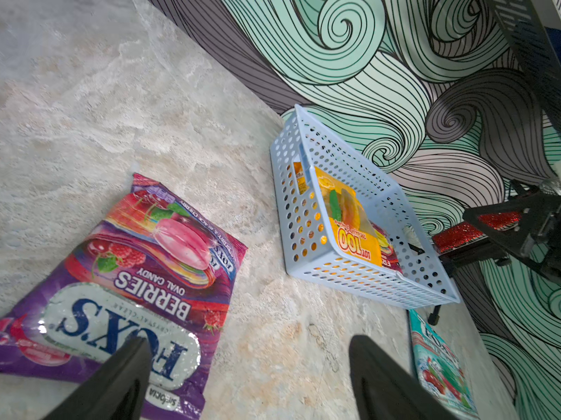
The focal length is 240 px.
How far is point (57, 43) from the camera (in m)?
0.260
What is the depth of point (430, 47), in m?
0.457
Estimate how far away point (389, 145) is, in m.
0.599
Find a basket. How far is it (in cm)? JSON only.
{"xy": [404, 291], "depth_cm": 35.6}
